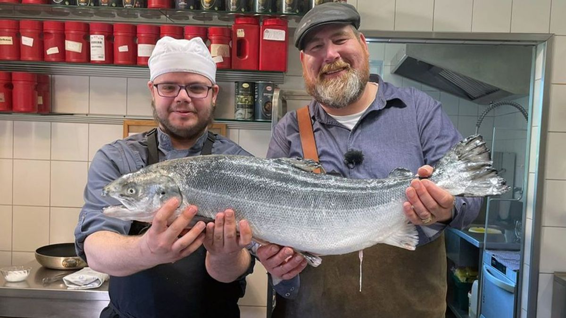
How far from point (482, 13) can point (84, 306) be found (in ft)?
9.89

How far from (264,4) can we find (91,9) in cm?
111

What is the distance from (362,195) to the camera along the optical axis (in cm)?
136

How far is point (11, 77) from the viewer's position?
3053mm

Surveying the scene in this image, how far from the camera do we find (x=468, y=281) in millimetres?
3846

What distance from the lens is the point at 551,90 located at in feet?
9.59

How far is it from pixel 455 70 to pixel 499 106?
0.54m

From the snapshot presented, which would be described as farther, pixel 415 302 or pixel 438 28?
pixel 438 28

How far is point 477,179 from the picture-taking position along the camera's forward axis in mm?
1288

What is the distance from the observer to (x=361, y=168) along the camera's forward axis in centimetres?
171

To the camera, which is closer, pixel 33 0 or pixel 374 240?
pixel 374 240

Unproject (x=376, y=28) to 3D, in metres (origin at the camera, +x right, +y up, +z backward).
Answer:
(0.61, 0.85, -2.99)

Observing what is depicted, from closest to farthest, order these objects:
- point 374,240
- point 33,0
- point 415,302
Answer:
point 374,240
point 415,302
point 33,0

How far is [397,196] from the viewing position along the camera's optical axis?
1349 mm

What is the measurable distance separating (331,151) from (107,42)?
1914mm

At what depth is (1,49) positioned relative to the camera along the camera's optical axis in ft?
9.82

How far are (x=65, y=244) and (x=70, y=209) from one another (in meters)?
0.26

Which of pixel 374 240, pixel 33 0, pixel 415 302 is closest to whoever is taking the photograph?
pixel 374 240

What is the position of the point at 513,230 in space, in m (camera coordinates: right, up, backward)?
(1.62, -0.50, -3.25)

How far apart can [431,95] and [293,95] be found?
139 centimetres

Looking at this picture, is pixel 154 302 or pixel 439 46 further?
pixel 439 46

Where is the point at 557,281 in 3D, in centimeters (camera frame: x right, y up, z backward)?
(171, -77, -288)

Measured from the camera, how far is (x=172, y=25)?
117 inches
